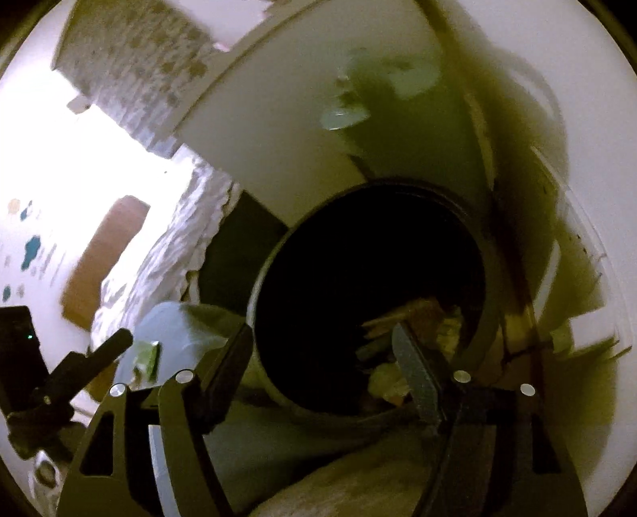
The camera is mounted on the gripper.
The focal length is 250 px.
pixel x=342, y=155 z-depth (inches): 19.3
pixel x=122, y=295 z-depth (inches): 59.2
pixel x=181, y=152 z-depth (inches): 72.2
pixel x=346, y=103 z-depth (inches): 10.1
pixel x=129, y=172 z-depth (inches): 80.3
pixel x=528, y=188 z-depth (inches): 10.9
